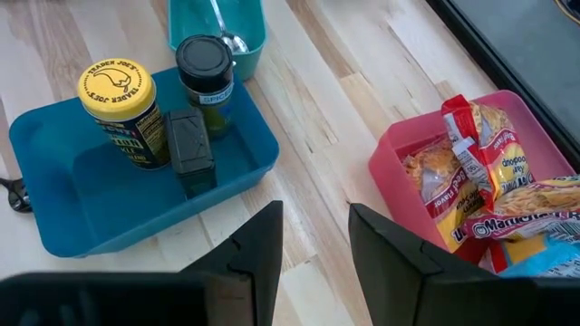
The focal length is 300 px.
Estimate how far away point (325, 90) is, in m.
0.374
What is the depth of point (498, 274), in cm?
27.0
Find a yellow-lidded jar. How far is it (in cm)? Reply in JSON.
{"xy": [115, 81], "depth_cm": 20.5}
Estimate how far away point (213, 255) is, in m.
0.065
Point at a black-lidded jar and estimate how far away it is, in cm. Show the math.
Position in the image: (204, 58)
Edges: (185, 86), (233, 86)
Span in the image = 233 - 185 = 48 px
Actual span ≈ 4.0 cm
Distance = focal length × actual span / span in the image = 300 × 4.0 / 48 = 25.0 cm
